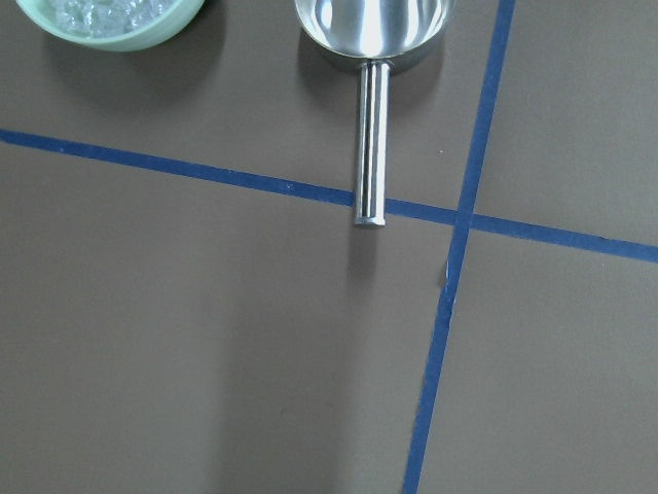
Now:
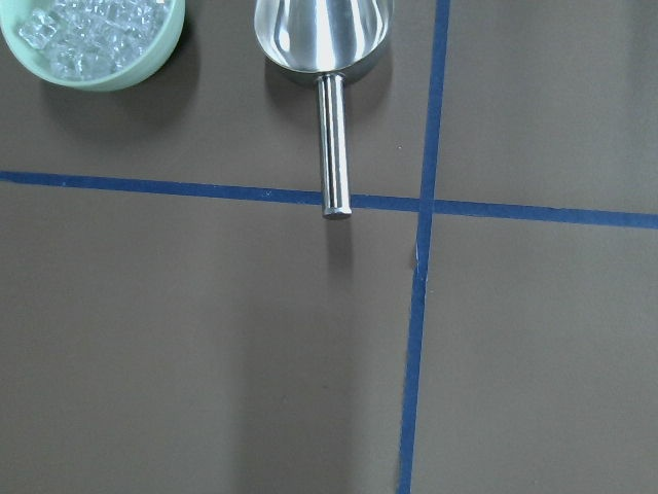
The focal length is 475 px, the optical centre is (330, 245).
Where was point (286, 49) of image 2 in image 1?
[327, 25]
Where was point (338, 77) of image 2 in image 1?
[385, 66]
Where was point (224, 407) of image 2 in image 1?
[219, 413]
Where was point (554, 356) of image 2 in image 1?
[584, 400]
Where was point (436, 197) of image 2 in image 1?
[476, 211]
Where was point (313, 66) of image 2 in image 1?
[356, 49]
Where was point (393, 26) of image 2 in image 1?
[451, 13]
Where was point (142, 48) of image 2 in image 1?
[162, 7]
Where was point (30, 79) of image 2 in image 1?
[31, 29]
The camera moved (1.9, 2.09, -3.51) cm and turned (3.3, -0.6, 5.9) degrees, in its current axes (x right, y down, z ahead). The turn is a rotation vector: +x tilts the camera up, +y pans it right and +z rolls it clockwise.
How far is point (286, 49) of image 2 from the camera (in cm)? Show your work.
Match in image 1: (327, 25)
Lens distortion: small
Without the rotation = (327, 25) rotated by (-3.3, 0.6, -5.9) degrees = (311, 59)
Parallax in x = 311 - 286 = 25 px
Pixels from centre = 311 - 330 = -19 px
Depth = (focal length * move right - pixels from centre * move ahead) / parallax = (475 * 1.9 - (-19) * (-3.51)) / 25 = (902.5 - 66.69) / 25 = 835.81 / 25 = 33.4 cm
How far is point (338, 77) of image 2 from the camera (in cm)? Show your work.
Match in image 1: (385, 66)
Lens distortion: small
Without the rotation = (385, 66) rotated by (-3.3, 0.6, -5.9) degrees = (372, 92)
Parallax in x = 372 - 338 = 34 px
Pixels from centre = 372 - 330 = 42 px
Depth = (focal length * move right - pixels from centre * move ahead) / parallax = (475 * 1.9 - 42 * (-3.51)) / 34 = (902.5 - (-147.42)) / 34 = 1049.92 / 34 = 30.9 cm
